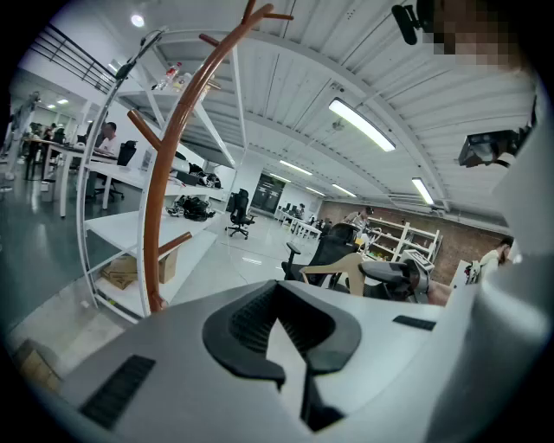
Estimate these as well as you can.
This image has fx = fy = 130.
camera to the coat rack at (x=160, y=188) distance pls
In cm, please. 20.4 cm
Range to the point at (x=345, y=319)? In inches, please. 2.0 in
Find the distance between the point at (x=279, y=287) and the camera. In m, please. 0.097 m
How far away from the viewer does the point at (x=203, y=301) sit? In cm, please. 6.7 cm
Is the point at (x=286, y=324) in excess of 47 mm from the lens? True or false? true
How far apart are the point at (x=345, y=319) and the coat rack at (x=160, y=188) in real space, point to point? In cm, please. 32.7 cm
